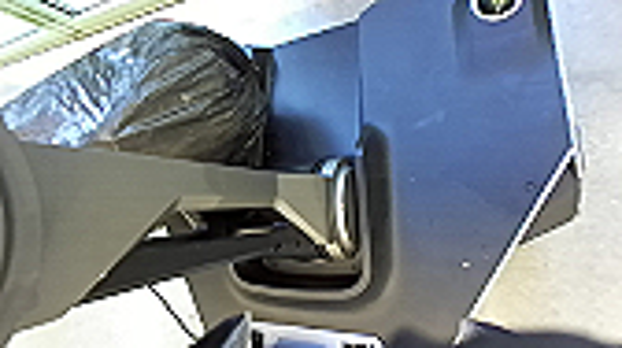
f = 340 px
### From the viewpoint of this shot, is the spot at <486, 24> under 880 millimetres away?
Yes.

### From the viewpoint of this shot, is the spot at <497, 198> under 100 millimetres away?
No.

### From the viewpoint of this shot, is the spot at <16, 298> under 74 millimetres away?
No.

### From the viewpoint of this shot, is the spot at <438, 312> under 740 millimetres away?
Yes.

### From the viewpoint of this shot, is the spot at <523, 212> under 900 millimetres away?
Yes.

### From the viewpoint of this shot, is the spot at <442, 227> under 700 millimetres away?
Yes.

